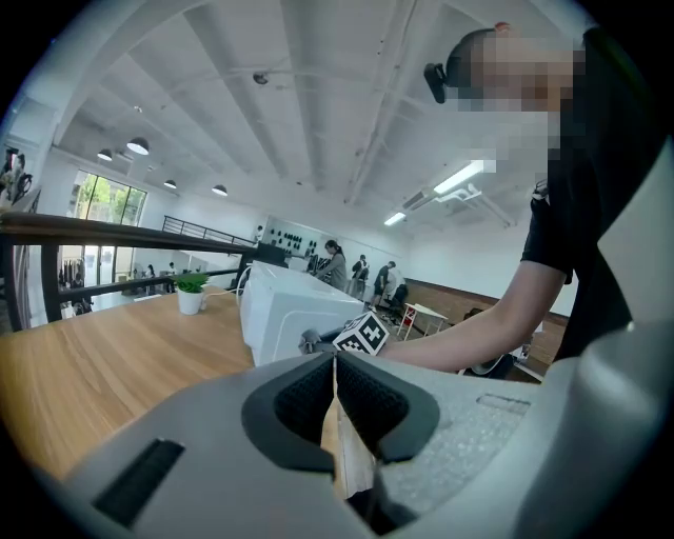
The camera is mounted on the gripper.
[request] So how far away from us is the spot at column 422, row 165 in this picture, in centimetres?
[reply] 257.5 cm
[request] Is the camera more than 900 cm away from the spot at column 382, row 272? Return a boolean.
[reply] False
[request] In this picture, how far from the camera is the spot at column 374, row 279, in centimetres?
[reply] 564.0 cm
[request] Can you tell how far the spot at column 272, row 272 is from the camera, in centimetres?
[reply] 55.2 cm
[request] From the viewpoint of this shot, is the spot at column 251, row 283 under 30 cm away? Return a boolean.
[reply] False
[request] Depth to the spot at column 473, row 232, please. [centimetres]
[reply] 298.5 cm
